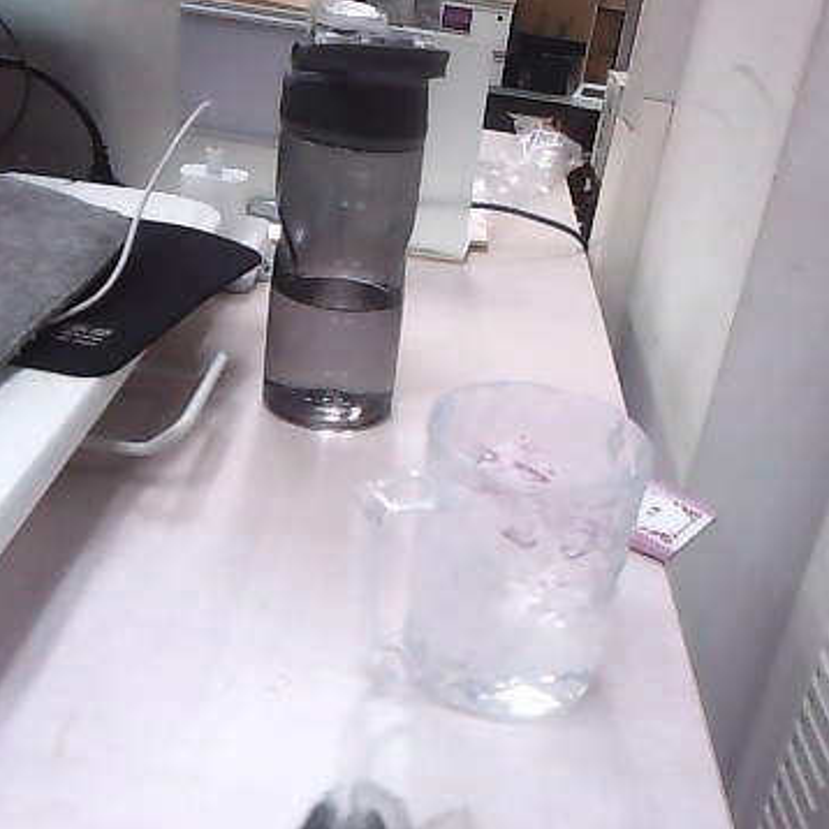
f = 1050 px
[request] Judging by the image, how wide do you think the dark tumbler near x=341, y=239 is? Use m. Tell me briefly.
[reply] About 0.064m, judging by the image.
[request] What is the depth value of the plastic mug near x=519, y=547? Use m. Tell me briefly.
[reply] 0.345m from the camera.
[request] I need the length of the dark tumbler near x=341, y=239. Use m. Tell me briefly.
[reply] I'd guess 0.191m.
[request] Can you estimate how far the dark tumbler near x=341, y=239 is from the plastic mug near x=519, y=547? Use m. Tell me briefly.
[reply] approx 0.225m
